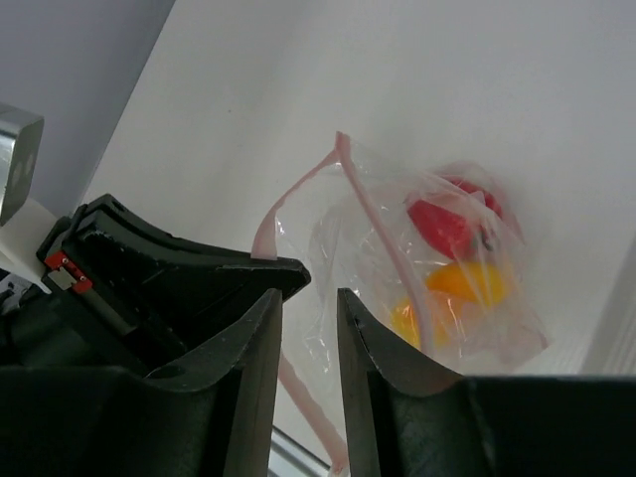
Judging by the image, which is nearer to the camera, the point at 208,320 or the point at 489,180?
the point at 208,320

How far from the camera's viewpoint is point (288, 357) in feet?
1.558

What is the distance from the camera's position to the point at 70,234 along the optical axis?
0.165 metres

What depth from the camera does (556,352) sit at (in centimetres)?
37.0

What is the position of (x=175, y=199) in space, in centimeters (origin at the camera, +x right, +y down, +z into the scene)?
(-21.7, -6.5, 59.2)

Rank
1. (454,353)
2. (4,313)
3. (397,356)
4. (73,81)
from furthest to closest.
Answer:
(73,81)
(454,353)
(4,313)
(397,356)

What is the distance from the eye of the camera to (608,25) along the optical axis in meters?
0.406

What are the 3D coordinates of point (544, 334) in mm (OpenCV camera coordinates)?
(221, 90, 376)

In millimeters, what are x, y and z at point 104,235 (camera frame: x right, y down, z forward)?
(-94, -3, 170)

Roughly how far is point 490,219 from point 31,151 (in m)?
0.378

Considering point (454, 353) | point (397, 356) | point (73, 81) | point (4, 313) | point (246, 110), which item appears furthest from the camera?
point (73, 81)

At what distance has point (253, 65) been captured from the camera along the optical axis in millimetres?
583

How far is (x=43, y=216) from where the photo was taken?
176 millimetres

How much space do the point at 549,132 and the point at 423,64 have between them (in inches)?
6.64

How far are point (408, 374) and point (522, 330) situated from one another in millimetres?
365

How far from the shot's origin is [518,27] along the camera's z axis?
44.1cm

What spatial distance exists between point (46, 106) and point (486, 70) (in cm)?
67.9

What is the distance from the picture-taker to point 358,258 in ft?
1.513

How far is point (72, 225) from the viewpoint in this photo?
174 millimetres

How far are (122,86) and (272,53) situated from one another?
34.4 centimetres

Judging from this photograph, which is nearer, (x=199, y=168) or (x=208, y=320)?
(x=208, y=320)

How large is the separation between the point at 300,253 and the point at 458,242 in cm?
19.3
